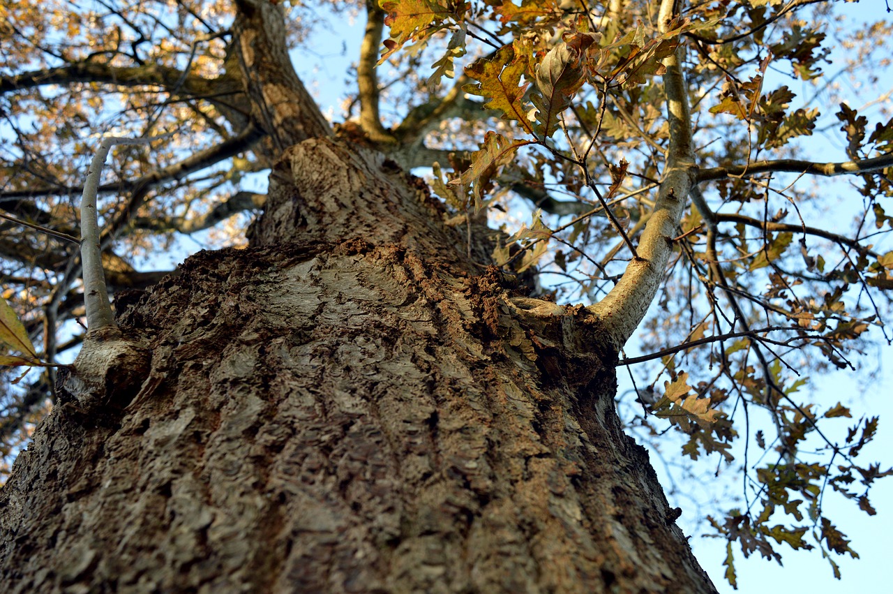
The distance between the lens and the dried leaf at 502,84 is 70.1 centimetres.
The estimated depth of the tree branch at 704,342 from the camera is 80.4 centimetres.
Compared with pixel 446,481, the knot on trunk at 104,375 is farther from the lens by 12.4 centimetres.
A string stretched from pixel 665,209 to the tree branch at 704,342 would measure 23.5 centimetres.
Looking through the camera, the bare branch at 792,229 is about 120.3 centimetres away.
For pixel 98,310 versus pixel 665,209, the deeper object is pixel 665,209.
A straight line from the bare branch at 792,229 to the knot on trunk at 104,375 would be 112.5 centimetres long.
